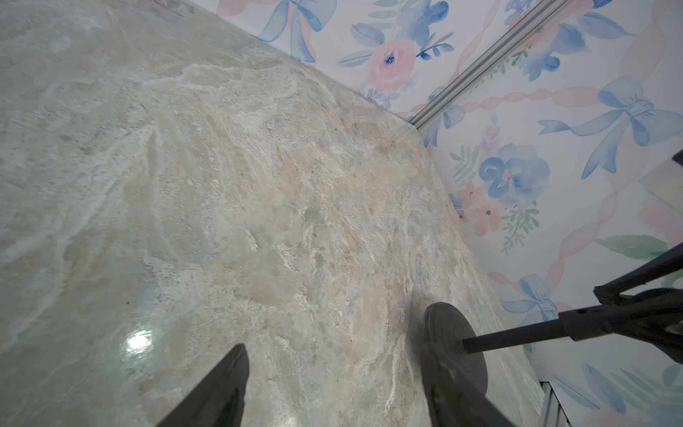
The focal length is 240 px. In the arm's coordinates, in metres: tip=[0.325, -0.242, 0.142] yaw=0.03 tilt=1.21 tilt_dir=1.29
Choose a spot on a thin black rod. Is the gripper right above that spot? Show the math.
Thin black rod: at (549, 330)
Spot straight below the gripper: (226, 377)
Offset right in the image ≈ 0.265 m
Offset up in the image ≈ 0.041 m
Image right, in the arm's axes = (cos(yaw), sin(yaw)) = (cos(0.03), sin(0.03)) = (1.000, 0.030)
Image up, in the arm's axes = (-sin(yaw), cos(yaw)) = (-0.030, 1.000)
Move = offset right × image right + offset up × image up = 0.265 × (1.000, 0.030) + 0.041 × (-0.030, 1.000) = (0.264, 0.049) m
Target = tip + move = (0.325, -0.242) + (0.264, 0.049) = (0.589, -0.193) m
Distance to move = √(0.264² + 0.049²) = 0.269 m
Lined up (within 0.02 m)? 0.269 ≥ 0.02, so no
